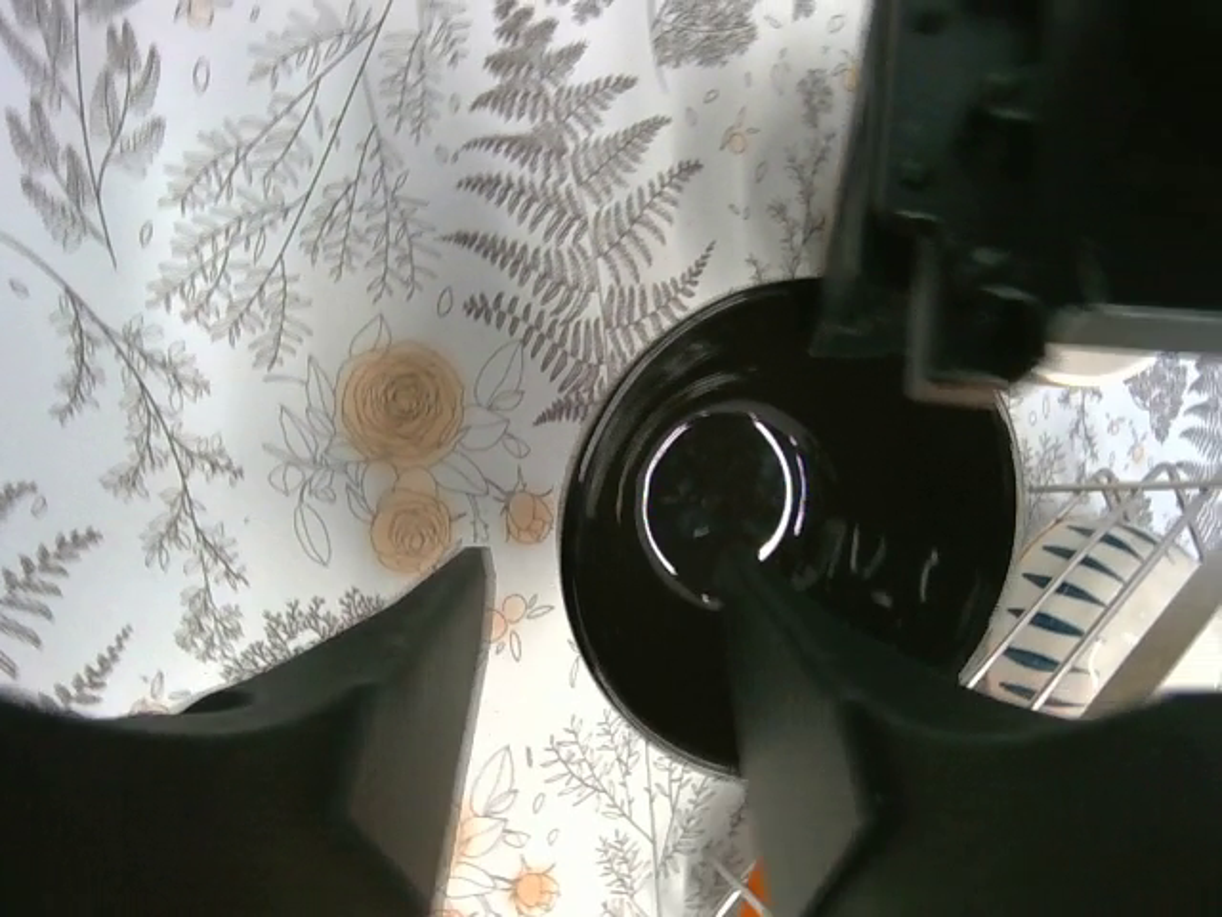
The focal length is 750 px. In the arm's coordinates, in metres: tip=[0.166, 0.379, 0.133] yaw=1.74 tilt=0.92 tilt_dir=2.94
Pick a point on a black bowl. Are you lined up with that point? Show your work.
Black bowl: pixel (871, 495)
Spot straight below the gripper: (593, 559)
Offset right in the picture ≈ 0.089 m
Offset up in the picture ≈ 0.009 m
Picture right, in the arm's axes = (cos(yaw), sin(yaw)) = (cos(1.74), sin(1.74)) = (-0.168, 0.986)
Picture up, in the arm's axes = (-sin(yaw), cos(yaw)) = (-0.986, -0.168)
Move = offset right × picture right + offset up × picture up = 0.089 × (-0.168, 0.986) + 0.009 × (-0.986, -0.168) = (-0.024, 0.086) m
Target = tip + move = (0.166, 0.379) + (-0.024, 0.086) = (0.142, 0.465) m
Distance to move = √((-0.024)² + 0.086²) = 0.089 m
Lined up (within 0.02 m)? 0.089 ≥ 0.02, so no
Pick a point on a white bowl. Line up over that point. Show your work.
White bowl: pixel (1100, 574)
Spot straight below the gripper: (593, 559)
Offset right in the picture ≈ 0.247 m
Offset up in the picture ≈ -0.029 m
Picture right, in the arm's axes = (cos(yaw), sin(yaw)) = (cos(1.74), sin(1.74)) = (-0.168, 0.986)
Picture up, in the arm's axes = (-sin(yaw), cos(yaw)) = (-0.986, -0.168)
Move = offset right × picture right + offset up × picture up = 0.247 × (-0.168, 0.986) + (-0.029) × (-0.986, -0.168) = (-0.013, 0.248) m
Target = tip + move = (0.166, 0.379) + (-0.013, 0.248) = (0.153, 0.627) m
Distance to move = √((-0.013)² + 0.248²) = 0.248 m
Lined up already (within 0.02 m)? 0.248 ≥ 0.02, so no
